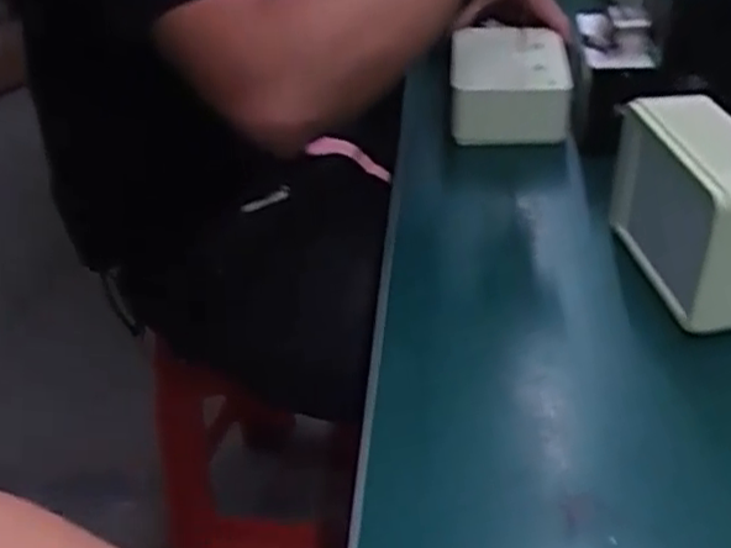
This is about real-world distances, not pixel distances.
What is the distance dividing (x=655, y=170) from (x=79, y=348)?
3.187ft

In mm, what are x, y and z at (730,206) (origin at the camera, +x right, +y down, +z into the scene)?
(207, -38, 450)

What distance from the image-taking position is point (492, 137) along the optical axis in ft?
2.383

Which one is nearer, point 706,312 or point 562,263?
point 706,312

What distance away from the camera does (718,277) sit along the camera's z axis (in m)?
0.478

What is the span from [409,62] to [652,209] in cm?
23.9

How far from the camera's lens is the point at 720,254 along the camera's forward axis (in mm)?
467

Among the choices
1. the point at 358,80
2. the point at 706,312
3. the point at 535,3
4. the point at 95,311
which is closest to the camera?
the point at 706,312

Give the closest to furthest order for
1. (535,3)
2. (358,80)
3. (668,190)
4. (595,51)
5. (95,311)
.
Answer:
(668,190)
(358,80)
(595,51)
(535,3)
(95,311)

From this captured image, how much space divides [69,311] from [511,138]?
79.0cm

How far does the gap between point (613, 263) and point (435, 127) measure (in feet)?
0.732

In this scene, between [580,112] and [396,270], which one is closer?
[396,270]

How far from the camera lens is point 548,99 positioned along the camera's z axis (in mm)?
724

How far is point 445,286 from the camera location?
0.648m

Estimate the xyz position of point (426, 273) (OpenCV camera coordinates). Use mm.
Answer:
(49, 0, 644)

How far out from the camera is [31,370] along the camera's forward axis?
4.407 feet

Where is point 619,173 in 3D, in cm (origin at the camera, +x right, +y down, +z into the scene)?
(19.2, -7.6, 60.3)

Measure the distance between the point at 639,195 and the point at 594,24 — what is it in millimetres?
254

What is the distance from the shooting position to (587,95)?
28.63 inches

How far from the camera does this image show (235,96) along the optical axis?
61.7cm

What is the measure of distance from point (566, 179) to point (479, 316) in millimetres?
150

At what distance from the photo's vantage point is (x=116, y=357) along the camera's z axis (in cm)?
124.2

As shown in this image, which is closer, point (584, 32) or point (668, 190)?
point (668, 190)
